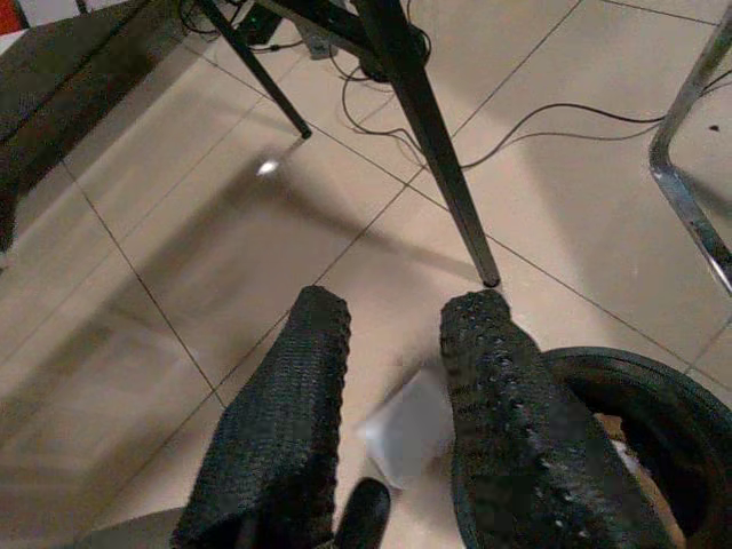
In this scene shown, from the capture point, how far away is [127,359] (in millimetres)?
989

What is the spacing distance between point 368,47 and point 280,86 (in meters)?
0.872

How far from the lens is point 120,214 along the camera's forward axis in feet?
3.944

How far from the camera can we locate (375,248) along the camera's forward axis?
0.880 m

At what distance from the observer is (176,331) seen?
3.206ft

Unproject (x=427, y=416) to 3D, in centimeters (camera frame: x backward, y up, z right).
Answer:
(-71.7, -23.1, 9.9)

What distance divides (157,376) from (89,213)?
0.580 metres

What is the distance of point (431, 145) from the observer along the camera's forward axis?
0.455 meters

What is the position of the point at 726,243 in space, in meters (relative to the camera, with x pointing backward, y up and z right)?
(-0.662, 0.036, 0.524)

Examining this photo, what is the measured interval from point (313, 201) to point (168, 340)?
1.385ft

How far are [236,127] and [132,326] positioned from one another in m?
0.544

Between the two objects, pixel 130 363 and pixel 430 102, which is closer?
pixel 430 102

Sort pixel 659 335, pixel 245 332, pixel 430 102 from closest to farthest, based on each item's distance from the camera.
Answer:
pixel 430 102, pixel 659 335, pixel 245 332

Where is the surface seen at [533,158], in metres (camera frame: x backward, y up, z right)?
(-0.831, 0.198, 0.306)

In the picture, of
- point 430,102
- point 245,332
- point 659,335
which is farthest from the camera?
point 245,332

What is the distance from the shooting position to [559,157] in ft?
2.666

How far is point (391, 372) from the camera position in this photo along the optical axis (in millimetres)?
772

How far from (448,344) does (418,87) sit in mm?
358

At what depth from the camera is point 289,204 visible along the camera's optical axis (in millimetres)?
1005

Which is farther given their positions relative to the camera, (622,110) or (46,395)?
(46,395)

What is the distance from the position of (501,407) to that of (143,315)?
3.578 feet

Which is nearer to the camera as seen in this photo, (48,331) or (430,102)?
(430,102)

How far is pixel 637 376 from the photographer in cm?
44.3
